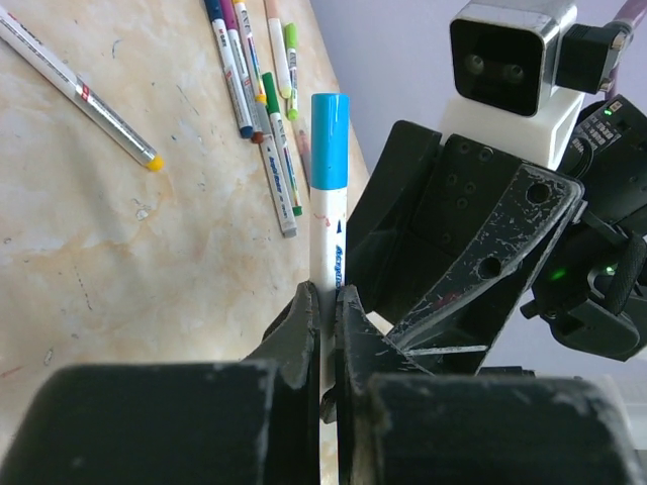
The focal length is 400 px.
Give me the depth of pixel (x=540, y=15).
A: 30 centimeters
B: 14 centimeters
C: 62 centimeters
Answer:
B
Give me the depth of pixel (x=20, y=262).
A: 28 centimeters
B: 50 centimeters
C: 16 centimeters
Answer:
C
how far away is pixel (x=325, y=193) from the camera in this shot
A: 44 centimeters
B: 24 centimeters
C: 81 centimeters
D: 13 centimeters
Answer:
D
